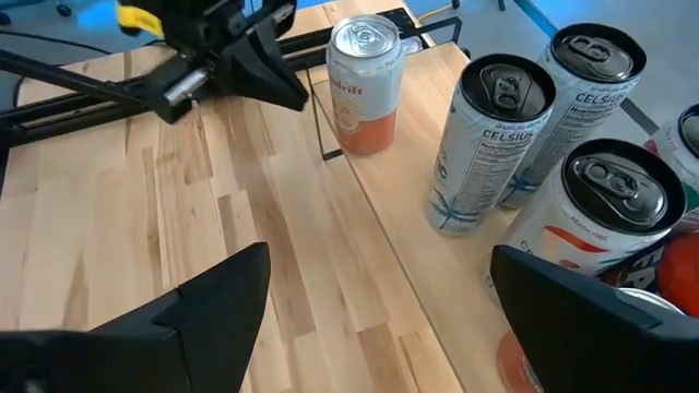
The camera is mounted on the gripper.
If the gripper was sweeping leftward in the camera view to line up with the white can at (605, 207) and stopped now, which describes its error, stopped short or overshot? overshot
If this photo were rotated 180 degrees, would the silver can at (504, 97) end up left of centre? yes
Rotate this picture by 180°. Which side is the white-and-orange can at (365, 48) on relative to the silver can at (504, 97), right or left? right
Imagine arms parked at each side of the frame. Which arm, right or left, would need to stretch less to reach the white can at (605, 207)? right
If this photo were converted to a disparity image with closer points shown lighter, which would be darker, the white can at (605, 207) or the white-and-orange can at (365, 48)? the white-and-orange can
